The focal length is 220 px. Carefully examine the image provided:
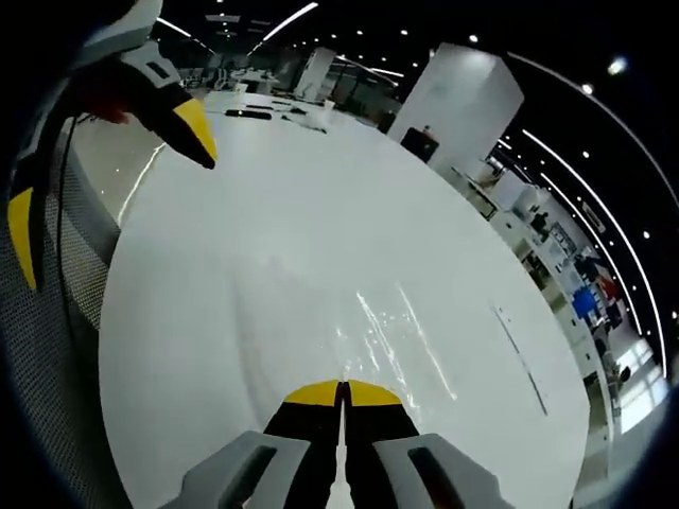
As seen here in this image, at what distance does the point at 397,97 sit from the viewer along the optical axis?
8.310 ft

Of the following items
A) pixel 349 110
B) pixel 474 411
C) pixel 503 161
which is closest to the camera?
pixel 474 411

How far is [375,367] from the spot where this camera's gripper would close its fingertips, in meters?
0.09

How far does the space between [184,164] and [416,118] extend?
2.87 metres

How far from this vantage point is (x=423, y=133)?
2142mm

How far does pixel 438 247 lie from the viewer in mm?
432

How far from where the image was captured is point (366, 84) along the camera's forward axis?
13.295 feet

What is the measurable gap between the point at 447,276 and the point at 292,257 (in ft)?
0.90

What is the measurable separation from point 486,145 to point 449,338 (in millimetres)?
3184

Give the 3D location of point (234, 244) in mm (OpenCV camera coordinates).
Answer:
(-118, -30, 230)

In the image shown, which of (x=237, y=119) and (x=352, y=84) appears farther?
(x=352, y=84)

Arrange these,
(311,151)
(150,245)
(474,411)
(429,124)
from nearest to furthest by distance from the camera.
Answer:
(150,245) → (474,411) → (311,151) → (429,124)

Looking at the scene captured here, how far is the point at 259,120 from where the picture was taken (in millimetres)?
585

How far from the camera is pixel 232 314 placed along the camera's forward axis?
0.18m

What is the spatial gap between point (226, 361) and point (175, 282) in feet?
0.30

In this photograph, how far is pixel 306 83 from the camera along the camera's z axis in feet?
13.46

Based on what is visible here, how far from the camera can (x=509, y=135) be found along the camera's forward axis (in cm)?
349.5

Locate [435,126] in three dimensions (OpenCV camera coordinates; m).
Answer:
(1.111, -1.692, 2.053)

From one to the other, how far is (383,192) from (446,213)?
256 mm

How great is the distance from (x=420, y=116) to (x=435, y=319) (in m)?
2.87

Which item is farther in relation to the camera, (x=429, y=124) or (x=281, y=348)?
(x=429, y=124)

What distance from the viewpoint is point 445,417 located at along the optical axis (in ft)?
0.61

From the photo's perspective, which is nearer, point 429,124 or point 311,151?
point 311,151

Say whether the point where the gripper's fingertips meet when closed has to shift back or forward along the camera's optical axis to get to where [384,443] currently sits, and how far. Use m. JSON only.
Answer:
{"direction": "back", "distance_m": 0.078}

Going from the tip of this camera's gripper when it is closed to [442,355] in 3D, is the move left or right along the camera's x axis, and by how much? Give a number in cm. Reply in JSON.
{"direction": "right", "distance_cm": 11.6}

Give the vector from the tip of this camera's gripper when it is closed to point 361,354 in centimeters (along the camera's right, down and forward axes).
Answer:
(0.9, 2.6, 7.7)

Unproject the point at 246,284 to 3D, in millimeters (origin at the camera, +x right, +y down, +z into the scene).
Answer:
(-91, 14, 204)
